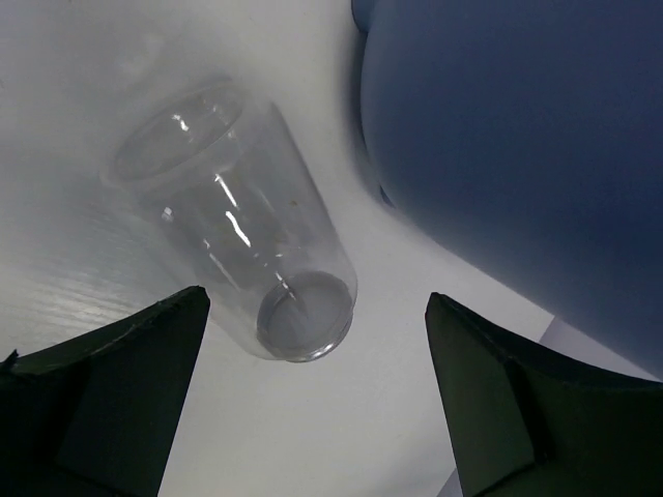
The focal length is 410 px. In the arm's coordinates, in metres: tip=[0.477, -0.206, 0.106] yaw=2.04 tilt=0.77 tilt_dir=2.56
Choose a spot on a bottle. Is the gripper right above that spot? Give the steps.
Bottle: pixel (233, 222)
Where the gripper would land: (217, 223)
Gap right in the image ≈ 0.008 m
Gap up in the image ≈ -0.001 m
Image right, in the arm's axes = (cos(yaw), sin(yaw)) = (cos(2.04), sin(2.04)) = (-0.452, 0.892)
Image up, in the arm's axes = (-sin(yaw), cos(yaw)) = (-0.892, -0.452)
Move = gap right × image right + gap up × image up = 0.008 × (-0.452, 0.892) + (-0.001) × (-0.892, -0.452) = (-0.003, 0.008) m
Target = tip + move = (0.477, -0.206) + (-0.003, 0.008) = (0.474, -0.198) m
Length of the move = √((-0.003)² + 0.008²) = 0.009 m
Lined up (within 0.02 m)? 0.009 < 0.02, so yes
